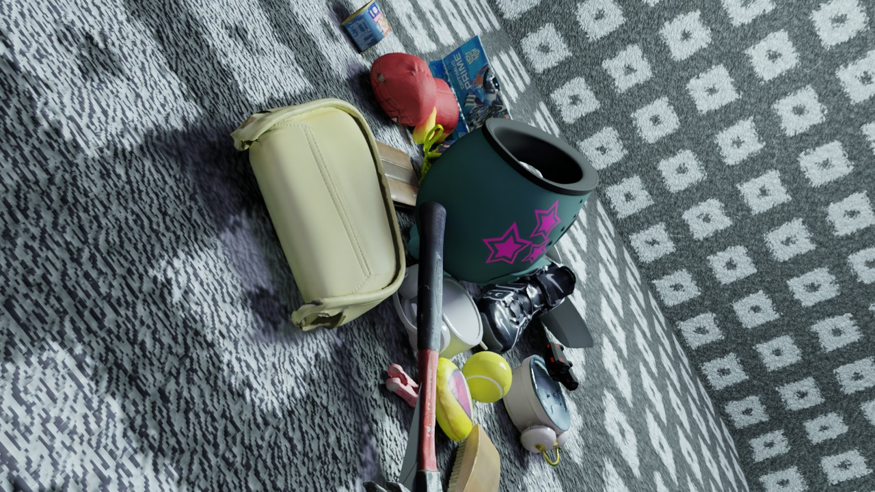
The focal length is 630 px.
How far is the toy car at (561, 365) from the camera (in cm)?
93.9
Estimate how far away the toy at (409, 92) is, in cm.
104.7
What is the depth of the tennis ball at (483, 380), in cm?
80.5
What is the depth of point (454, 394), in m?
0.69
